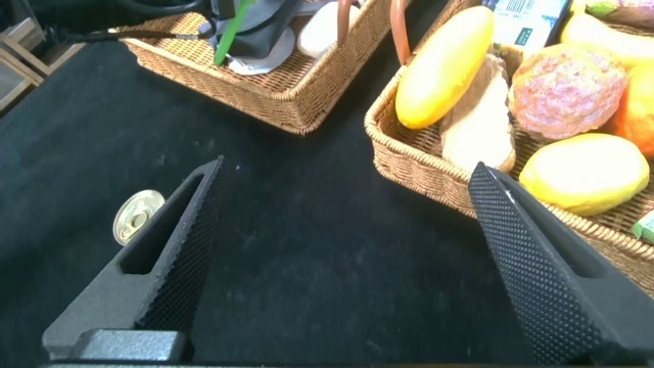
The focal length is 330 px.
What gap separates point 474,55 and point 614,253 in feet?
0.594

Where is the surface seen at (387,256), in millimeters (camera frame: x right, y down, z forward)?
(58, 64, 308)

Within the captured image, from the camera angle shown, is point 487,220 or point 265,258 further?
point 265,258

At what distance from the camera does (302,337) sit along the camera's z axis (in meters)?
0.293

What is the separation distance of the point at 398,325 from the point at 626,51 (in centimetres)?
31.9

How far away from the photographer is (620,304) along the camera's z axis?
70 millimetres

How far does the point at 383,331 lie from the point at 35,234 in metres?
0.467

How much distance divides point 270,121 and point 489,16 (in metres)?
0.259

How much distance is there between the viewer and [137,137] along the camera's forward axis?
18.84 inches

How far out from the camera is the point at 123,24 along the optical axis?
0.262 metres

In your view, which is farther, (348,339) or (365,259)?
(365,259)

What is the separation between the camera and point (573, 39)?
0.324 m

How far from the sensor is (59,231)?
0.430m

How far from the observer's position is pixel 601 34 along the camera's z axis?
1.020 feet

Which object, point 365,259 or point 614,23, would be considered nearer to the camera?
point 365,259

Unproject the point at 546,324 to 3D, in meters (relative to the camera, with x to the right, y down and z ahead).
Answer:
(0.055, 0.034, 0.082)

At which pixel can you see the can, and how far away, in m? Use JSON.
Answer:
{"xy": [137, 216], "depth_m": 0.366}

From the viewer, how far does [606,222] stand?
0.881 ft
